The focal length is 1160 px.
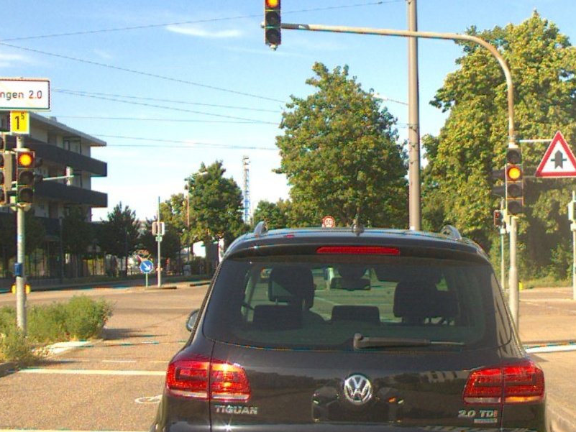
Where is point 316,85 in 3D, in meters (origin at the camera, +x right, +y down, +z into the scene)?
(1.68, -7.30, 68.66)

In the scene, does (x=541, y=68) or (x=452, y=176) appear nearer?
(x=541, y=68)

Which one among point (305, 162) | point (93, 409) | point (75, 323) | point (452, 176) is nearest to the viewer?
point (93, 409)

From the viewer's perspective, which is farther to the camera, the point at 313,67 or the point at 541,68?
the point at 313,67

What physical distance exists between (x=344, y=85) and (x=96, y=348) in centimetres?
4871

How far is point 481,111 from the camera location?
5135 cm

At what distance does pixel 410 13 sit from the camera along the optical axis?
51.7 metres

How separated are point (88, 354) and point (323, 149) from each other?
4797 cm

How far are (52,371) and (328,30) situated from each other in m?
7.41

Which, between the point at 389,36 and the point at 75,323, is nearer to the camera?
the point at 389,36

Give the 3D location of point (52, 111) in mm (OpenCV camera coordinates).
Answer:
(-3898, -1646, 19712)

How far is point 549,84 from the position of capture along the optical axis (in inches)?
1989

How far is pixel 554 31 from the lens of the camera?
51.7 meters

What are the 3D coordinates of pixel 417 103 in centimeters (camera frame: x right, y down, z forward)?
(578, -477, 5163)

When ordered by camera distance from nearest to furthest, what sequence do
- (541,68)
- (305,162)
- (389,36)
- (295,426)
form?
(295,426)
(389,36)
(541,68)
(305,162)

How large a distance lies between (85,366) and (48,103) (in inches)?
203

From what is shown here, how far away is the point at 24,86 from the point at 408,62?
111 ft

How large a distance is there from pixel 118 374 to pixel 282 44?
660 cm

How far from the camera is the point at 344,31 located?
19.7 metres

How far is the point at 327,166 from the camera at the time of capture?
220 feet

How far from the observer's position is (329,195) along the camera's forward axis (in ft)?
230

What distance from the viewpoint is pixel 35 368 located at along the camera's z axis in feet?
53.1

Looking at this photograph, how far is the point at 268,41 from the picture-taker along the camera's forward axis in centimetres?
1949
